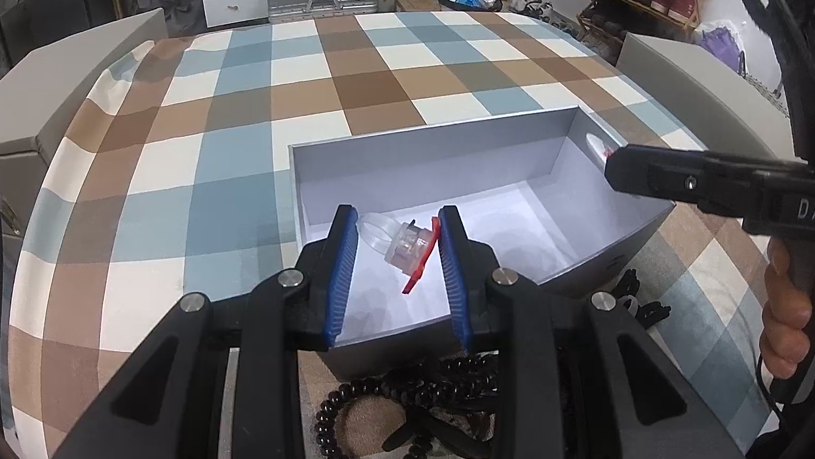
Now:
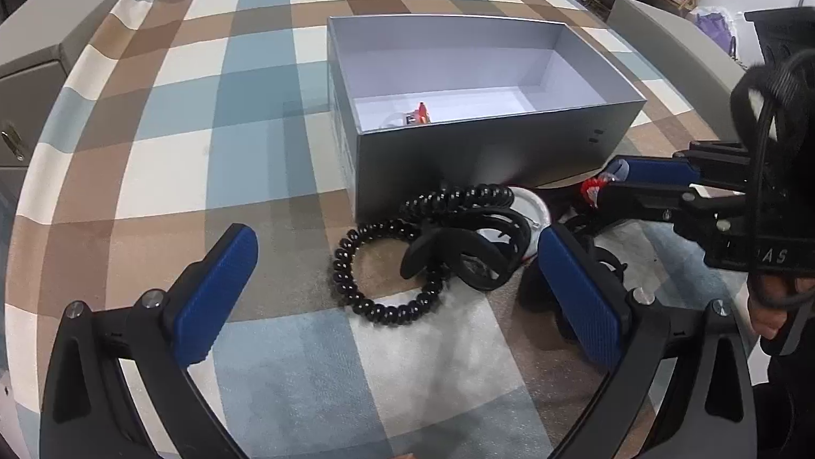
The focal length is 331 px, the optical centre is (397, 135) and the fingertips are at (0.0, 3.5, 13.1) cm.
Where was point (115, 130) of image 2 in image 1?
[92, 245]
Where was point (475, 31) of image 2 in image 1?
[470, 132]
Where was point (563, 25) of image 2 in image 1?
[576, 108]
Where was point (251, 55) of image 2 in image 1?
[226, 159]
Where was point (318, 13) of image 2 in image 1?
[300, 98]
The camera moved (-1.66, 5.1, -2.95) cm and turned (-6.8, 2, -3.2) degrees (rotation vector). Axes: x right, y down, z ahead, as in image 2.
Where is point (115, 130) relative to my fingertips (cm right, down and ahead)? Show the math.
In image 1: (92, 245)
Lens distortion: too large to triangulate
Depth by eye ≈ 17.7 cm
Right of the camera ≈ -20.7 cm
Down from the camera ≈ -0.4 cm
From the fingertips = (right, down, depth) − fingertips = (-20.7, -0.4, 17.7) − (0.0, 3.5, 13.1) = (-20.7, -3.9, 4.6) cm
Would the fingertips close on that exact spot? no
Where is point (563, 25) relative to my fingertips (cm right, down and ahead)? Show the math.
In image 1: (576, 108)
Lens distortion: too large to triangulate
Depth by eye ≈ 22.4 cm
Right of the camera ≈ 12.9 cm
Down from the camera ≈ -8.5 cm
From the fingertips = (right, down, depth) − fingertips = (12.9, -8.5, 22.4) − (0.0, 3.5, 13.1) = (12.9, -12.0, 9.3) cm
Would the fingertips close on that exact spot? no
